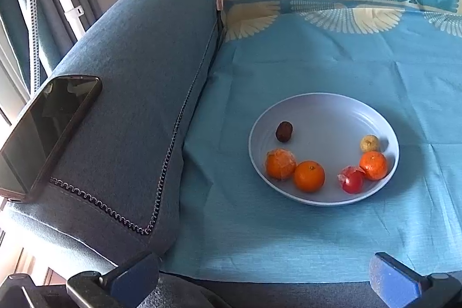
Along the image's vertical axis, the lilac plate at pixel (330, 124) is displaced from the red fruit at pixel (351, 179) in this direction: up.
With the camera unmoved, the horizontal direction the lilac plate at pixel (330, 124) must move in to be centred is left.
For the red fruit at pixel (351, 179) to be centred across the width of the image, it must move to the left.
